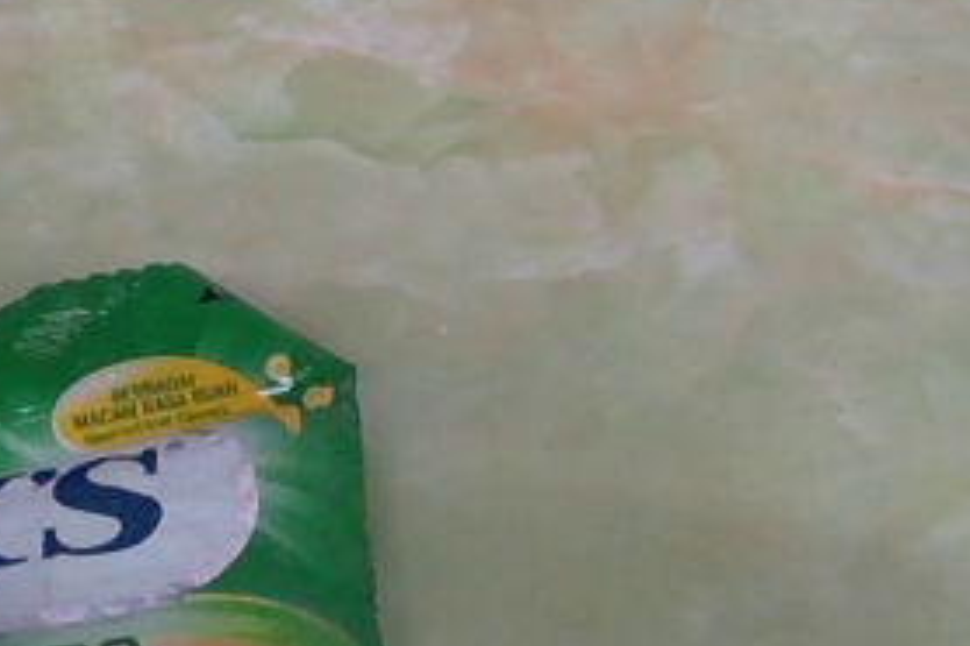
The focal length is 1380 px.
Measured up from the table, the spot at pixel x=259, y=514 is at 21 millimeters.
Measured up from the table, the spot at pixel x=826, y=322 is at 0 millimeters.
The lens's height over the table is 167 millimeters.
